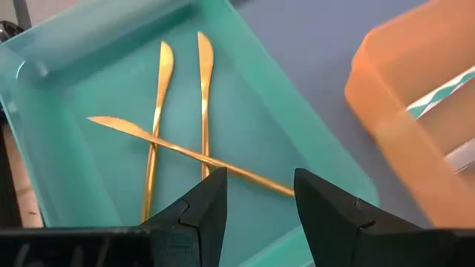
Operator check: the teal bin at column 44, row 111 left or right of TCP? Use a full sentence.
The lateral correction needed for the teal bin at column 44, row 111 is to the left.
